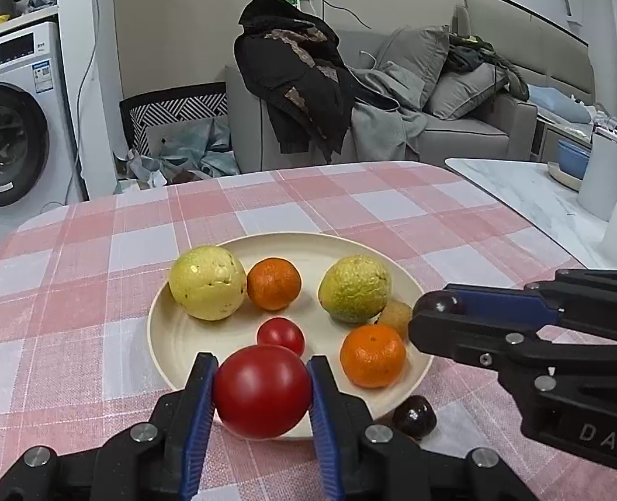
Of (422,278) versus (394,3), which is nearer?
(422,278)

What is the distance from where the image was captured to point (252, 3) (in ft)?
4.069

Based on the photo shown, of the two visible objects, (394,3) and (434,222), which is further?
(394,3)

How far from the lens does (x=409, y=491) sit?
58mm

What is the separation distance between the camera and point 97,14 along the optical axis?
1.072 metres

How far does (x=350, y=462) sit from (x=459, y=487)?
0.088 ft

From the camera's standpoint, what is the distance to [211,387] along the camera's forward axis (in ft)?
0.333

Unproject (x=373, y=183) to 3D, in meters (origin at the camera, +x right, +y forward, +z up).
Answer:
(0.112, 0.599, 0.114)

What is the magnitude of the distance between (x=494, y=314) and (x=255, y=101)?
52.98 inches

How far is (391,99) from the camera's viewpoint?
1429mm

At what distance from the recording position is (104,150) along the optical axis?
4.332 ft

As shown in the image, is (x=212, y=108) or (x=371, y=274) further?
(x=212, y=108)

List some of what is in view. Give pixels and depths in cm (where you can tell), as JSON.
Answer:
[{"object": "cream plate", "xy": [178, 338], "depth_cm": 27.6}, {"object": "large red tomato", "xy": [263, 399], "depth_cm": 9.8}, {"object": "small brown fruit", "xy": [395, 316], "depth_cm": 27.5}, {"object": "white side table", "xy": [534, 198], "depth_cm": 90.8}, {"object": "small tomato", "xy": [281, 336]}]

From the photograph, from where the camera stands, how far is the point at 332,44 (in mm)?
1336

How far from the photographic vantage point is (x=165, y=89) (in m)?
1.795

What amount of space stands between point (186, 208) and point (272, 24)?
1098mm

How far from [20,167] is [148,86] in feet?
2.955

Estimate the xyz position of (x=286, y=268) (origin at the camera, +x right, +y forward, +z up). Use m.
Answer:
(-0.019, 0.309, -0.015)
